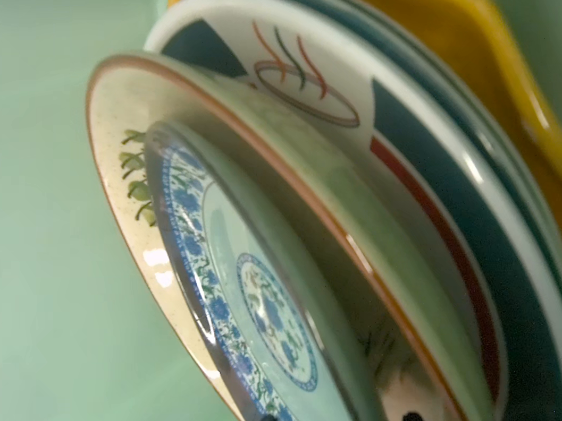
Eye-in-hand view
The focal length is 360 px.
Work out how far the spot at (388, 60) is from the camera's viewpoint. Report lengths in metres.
0.057 m.
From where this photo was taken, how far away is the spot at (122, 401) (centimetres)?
20.5 cm.
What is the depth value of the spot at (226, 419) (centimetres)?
19.7 cm.
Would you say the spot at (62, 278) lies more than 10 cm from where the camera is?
Yes.
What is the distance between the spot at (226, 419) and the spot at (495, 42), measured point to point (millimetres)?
204 mm.
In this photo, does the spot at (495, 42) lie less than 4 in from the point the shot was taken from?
Yes.
